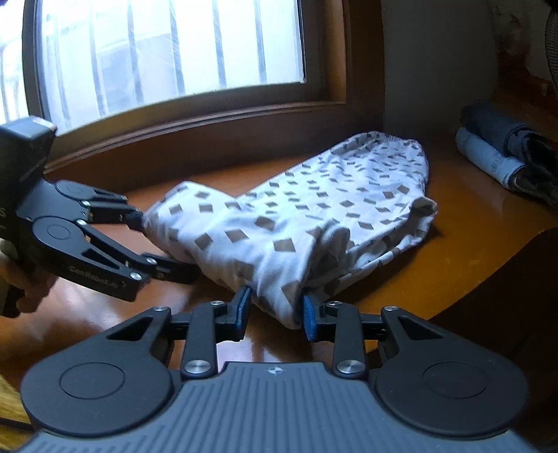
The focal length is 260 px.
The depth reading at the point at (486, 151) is 14.4 in.
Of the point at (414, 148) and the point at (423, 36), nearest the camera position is the point at (414, 148).
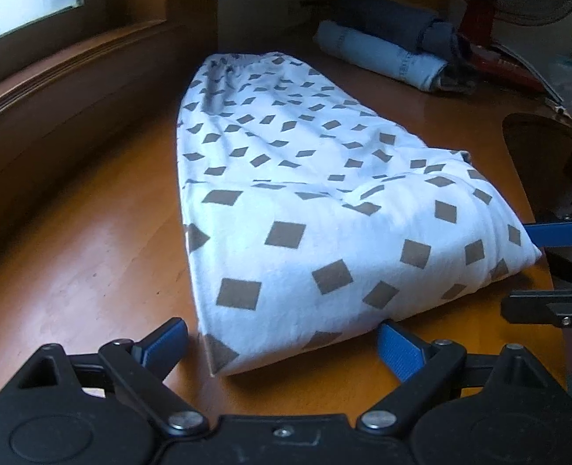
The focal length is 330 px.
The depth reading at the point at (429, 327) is 6.5 in.
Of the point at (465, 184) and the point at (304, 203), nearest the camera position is the point at (304, 203).
